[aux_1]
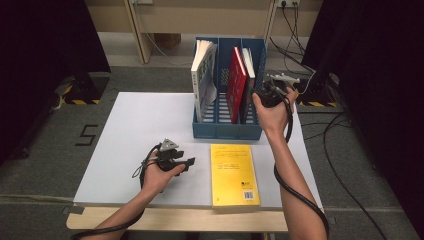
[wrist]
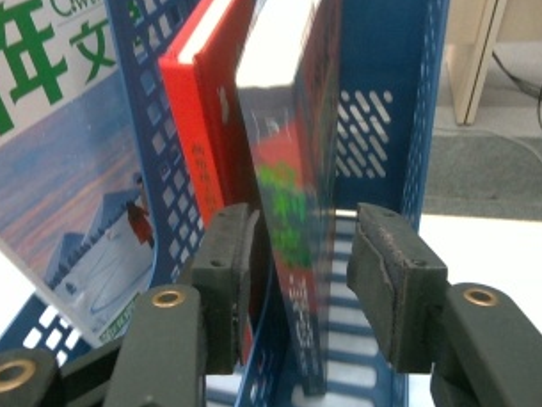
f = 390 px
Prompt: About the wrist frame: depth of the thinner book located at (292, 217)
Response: 141mm.

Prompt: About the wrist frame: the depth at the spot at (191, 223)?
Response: 310mm.

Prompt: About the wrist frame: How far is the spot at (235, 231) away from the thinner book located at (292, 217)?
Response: 56mm.

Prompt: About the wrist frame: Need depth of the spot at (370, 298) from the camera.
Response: 92mm.

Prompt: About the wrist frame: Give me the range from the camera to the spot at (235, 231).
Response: 87mm.

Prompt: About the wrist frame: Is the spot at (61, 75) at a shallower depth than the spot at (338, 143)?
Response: Yes.

